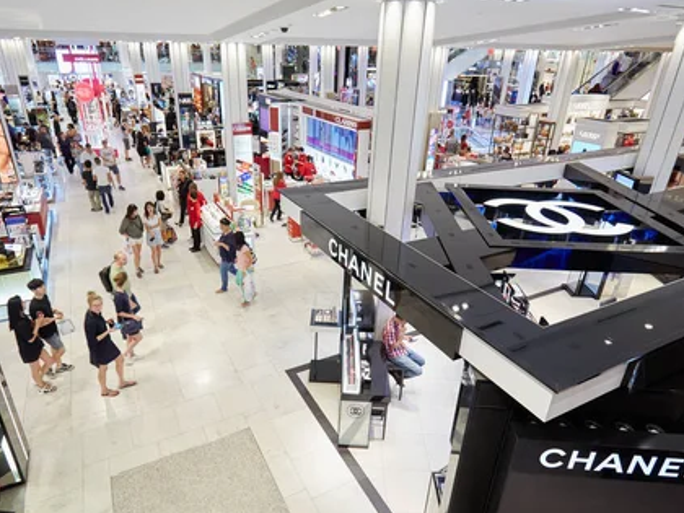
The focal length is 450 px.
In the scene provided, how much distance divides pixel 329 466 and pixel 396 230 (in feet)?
8.63

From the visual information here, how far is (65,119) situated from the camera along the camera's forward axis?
76.9 ft

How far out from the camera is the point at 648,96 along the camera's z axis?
2330 centimetres

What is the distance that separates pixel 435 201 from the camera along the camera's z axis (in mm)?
4671

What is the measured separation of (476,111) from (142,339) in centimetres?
2555

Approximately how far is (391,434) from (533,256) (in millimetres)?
2756

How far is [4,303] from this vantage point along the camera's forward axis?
688 cm

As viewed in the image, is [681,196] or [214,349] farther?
[214,349]

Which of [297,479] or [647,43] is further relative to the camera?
[647,43]

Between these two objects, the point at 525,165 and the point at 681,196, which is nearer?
the point at 681,196

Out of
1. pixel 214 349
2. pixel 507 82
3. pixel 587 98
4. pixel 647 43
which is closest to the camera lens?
pixel 214 349

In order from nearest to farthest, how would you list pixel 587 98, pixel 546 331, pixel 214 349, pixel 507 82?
pixel 546 331, pixel 214 349, pixel 587 98, pixel 507 82

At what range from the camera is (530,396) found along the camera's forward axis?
6.85 ft

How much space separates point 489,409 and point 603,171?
6.47 m

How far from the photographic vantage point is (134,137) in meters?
16.7

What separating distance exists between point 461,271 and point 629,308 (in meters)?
0.97

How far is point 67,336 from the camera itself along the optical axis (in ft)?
21.3

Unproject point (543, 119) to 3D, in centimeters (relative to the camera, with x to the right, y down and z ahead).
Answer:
(773, -530, 1800)

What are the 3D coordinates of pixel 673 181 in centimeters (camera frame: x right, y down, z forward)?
(817, -186, 1171)

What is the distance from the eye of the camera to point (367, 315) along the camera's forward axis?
20.3 ft

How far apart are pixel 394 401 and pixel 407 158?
2.95 metres

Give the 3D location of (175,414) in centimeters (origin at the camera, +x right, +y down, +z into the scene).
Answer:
(-199, 187, 527)

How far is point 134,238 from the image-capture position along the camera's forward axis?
26.0 feet
